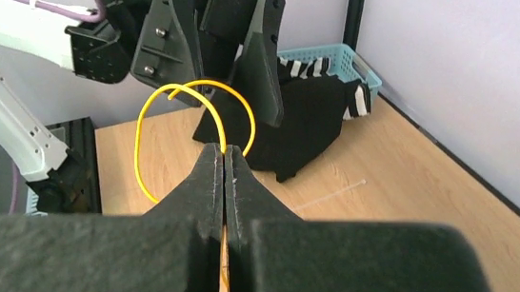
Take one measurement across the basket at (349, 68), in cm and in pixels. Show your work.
Actual size ≈ 8.9 cm
Edge pixels: (328, 72), (344, 44)
Size in pixels = √((344 − 328)² + (72 − 44)²) = 32 px
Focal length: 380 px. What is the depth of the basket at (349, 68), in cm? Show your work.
Distance from the camera = focal length × actual size / size in pixels = 380 × 8.9 / 32 = 105.7 cm
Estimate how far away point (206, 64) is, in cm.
32.1
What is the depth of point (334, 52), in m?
1.03
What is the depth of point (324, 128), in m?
0.78
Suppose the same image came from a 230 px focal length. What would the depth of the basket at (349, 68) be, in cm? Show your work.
Distance from the camera = focal length × actual size / size in pixels = 230 × 8.9 / 32 = 64.0 cm
